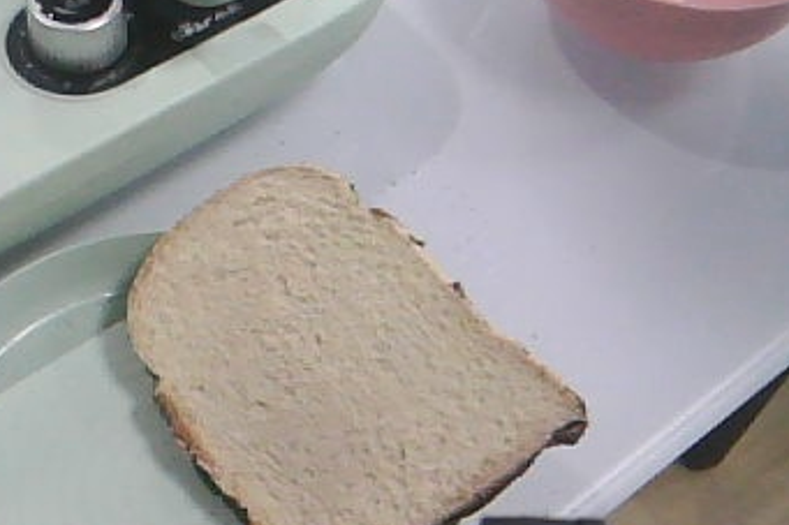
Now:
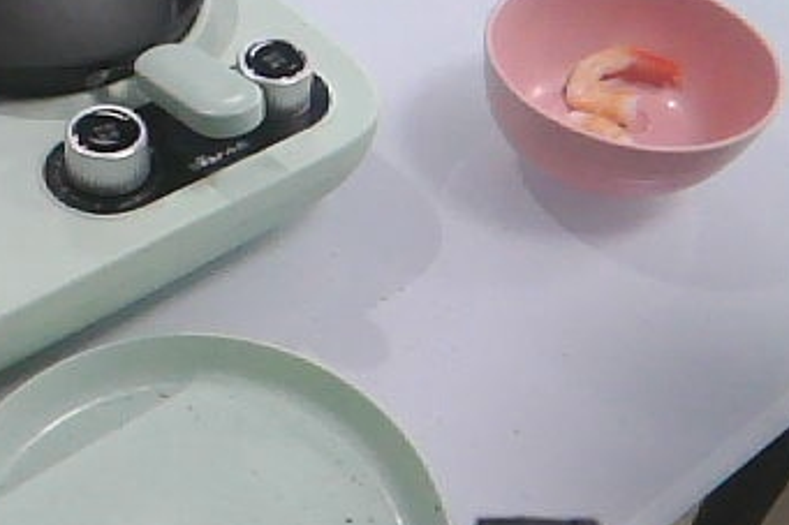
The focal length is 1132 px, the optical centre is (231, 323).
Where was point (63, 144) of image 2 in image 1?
[25, 13]
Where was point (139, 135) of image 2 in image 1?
[113, 0]
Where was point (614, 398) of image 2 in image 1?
[645, 296]
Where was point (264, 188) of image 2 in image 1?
[258, 61]
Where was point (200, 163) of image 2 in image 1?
[184, 31]
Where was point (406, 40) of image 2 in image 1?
out of view
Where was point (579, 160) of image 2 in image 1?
[620, 21]
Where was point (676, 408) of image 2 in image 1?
[715, 306]
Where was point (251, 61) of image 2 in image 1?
out of view
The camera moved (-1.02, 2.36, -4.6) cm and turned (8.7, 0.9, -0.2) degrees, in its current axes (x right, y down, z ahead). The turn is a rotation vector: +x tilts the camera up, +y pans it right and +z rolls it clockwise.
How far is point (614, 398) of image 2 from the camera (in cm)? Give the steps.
Match in image 1: (645, 296)
Lens distortion: small
Corrected for the turn = (645, 296) rotated by (-8.7, -0.9, 0.2) degrees = (628, 470)
Parallax in y = 470 - 398 = 72 px
Pixels from centre = 470 - 323 = 147 px
Depth = (focal length · move down - pixels from centre · move ahead) / parallax = (1132 · 2.36 - 147 · (-4.6)) / 72 = (2671.52 - (-676.2)) / 72 = 3347.72 / 72 = 46.5 cm
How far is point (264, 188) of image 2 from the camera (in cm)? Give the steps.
Match in image 1: (258, 61)
Lens distortion: small
Corrected for the turn = (258, 61) rotated by (-8.7, -0.9, 0.2) degrees = (240, 237)
Parallax in y = 237 - 188 = 49 px
Pixels from centre = 237 - 323 = -86 px
Depth = (focal length · move down - pixels from centre · move ahead) / parallax = (1132 · 2.36 - (-86) · (-4.6)) / 49 = (2671.52 - 395.6) / 49 = 2275.92 / 49 = 46.4 cm
